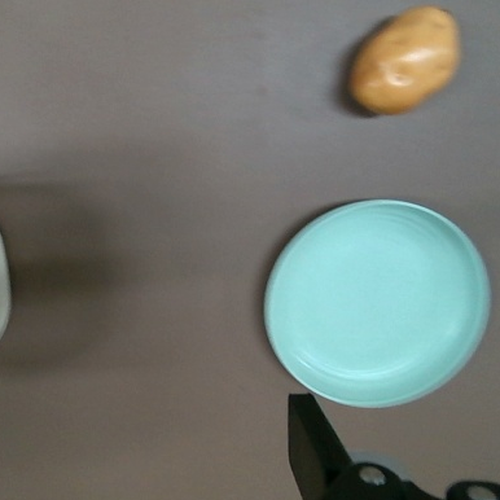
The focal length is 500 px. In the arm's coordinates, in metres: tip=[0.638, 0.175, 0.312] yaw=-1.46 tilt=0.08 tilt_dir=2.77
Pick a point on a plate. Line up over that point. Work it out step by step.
Plate: at (376, 307)
Spot straight below the gripper: (180, 208)
Error right in the picture ≈ 0.184 m
Error up in the picture ≈ -0.096 m
Picture right, in the arm's axes = (cos(yaw), sin(yaw)) = (cos(-1.46), sin(-1.46)) = (0.111, -0.994)
Picture up, in the arm's axes = (-sin(yaw), cos(yaw)) = (0.994, 0.111)
Move = error right × picture right + error up × picture up = 0.184 × (0.111, -0.994) + (-0.096) × (0.994, 0.111) = (-0.075, -0.194) m
Goal = tip + move = (0.638, 0.175) + (-0.075, -0.194) = (0.563, -0.019) m
Length of the move = √((-0.075)² + (-0.194)²) = 0.208 m
Lined up to begin with (within 0.02 m)? 0.208 ≥ 0.02, so no
